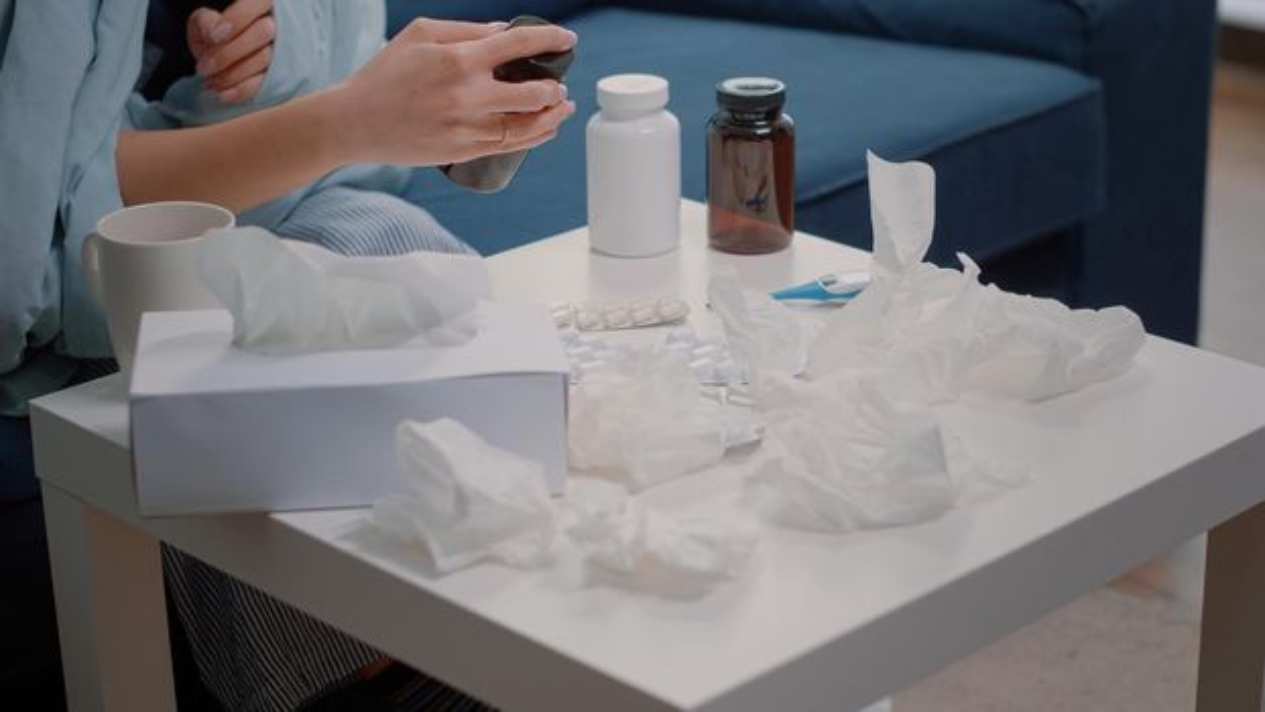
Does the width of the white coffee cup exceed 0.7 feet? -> no
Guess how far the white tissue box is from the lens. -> 5.6 feet
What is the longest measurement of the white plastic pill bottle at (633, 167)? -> 0.4 feet
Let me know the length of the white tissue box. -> 0.7 feet
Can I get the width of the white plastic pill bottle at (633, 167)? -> 0.2 feet
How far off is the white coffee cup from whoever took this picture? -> 6.0 feet
